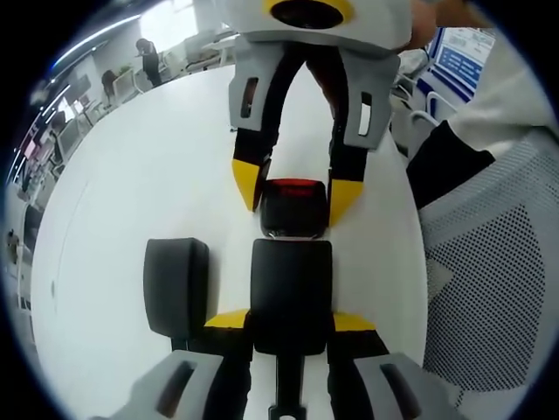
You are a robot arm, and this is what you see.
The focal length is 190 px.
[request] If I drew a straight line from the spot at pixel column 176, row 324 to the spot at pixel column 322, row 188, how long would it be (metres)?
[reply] Around 0.148 metres, point to point.
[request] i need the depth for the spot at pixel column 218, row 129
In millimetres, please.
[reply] 213 millimetres or so.
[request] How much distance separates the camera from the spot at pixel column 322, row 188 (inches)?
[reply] It's 5.4 inches away.
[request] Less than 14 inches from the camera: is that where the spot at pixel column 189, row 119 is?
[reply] Yes.
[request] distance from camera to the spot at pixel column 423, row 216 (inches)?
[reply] Somewhere near 6.1 inches.
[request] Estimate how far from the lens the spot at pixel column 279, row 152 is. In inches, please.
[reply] Looks like 7.5 inches.
